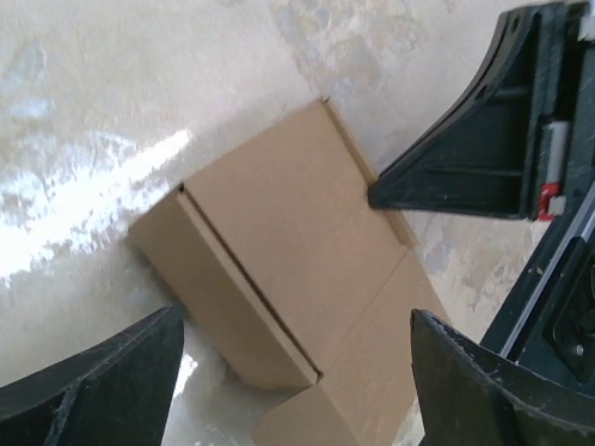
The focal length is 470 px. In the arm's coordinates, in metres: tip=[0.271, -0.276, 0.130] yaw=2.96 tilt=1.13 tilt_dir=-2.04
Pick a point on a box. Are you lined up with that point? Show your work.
Box: at (304, 281)
Going straight down, the gripper lands at: (207, 324)
Offset right in the picture ≈ 0.035 m
Offset up in the picture ≈ 0.020 m
Picture right, in the arm's axes = (cos(yaw), sin(yaw)) = (cos(2.96), sin(2.96)) = (-0.984, 0.181)
Picture up, in the arm's axes = (-sin(yaw), cos(yaw)) = (-0.181, -0.984)
Move = offset right * picture right + offset up * picture up = 0.035 * (-0.984, 0.181) + 0.020 * (-0.181, -0.984) = (-0.038, -0.013) m
New position = tip + move = (0.271, -0.276) + (-0.038, -0.013) = (0.233, -0.289) m
Distance to move = sqrt((-0.038)^2 + (-0.013)^2) = 0.040 m
Lined up (within 0.02 m)? 0.040 >= 0.02, so no
